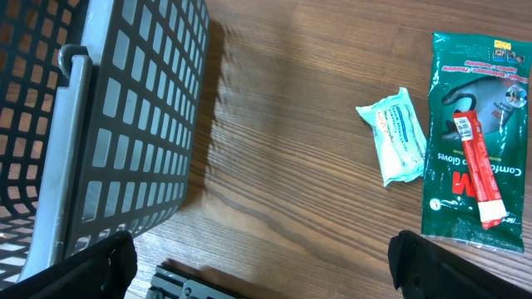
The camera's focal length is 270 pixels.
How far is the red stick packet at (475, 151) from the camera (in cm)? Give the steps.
True span ≈ 15.2 cm
Edges: (465, 112), (495, 225)
Span in the image = √((495 − 465)² + (225 − 112)²) = 117 px
Distance from the camera = focal length × true span / span in the image = 270 × 15.2 / 117 = 35.1 cm
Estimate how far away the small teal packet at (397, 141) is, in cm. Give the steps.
True span ≈ 11.5 cm
Edges: (382, 99), (411, 180)
Span in the image = √((411 − 382)² + (180 − 99)²) = 86 px
Distance from the camera = focal length × true span / span in the image = 270 × 11.5 / 86 = 36.1 cm
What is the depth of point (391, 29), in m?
0.42
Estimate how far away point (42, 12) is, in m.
0.39
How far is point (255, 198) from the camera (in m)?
0.40
